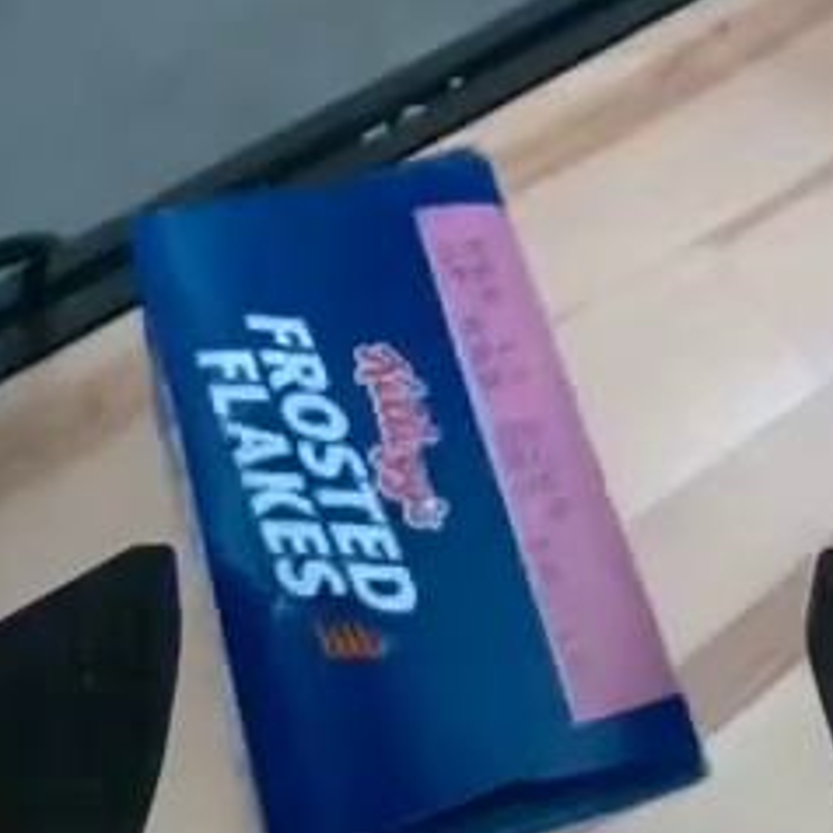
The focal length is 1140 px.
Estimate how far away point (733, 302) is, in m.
0.262
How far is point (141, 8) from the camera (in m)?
1.219
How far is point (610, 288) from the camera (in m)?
0.260
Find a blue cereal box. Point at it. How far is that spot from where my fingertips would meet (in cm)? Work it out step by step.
Where the fingertips would meet: pixel (500, 598), depth ≈ 10.9 cm
Blue cereal box: pixel (456, 680), depth ≈ 9.9 cm
Ahead = object depth − fingertip depth = 9.9 − 10.9 = -1.0 cm
Right of the fingertips ≈ -0.5 cm
Down from the fingertips ≈ 0.6 cm
Straight-line distance = √(ahead² + right² + down²) = √((-1.0)² + (-0.5)² + 0.6²) = 1.3 cm
